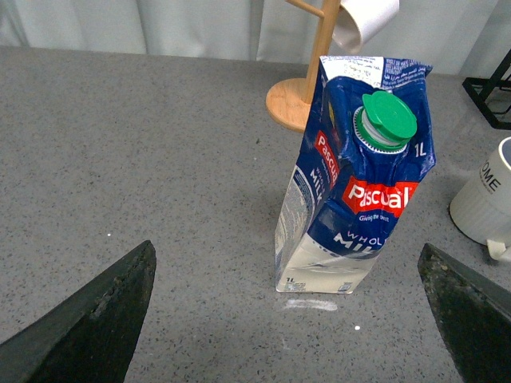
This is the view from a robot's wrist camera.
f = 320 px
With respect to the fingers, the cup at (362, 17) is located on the right.
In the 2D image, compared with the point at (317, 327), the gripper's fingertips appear higher.
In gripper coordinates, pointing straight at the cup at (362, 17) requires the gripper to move up.
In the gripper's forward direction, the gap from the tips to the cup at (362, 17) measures 13.9 in.
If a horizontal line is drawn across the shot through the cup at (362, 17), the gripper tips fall below it.
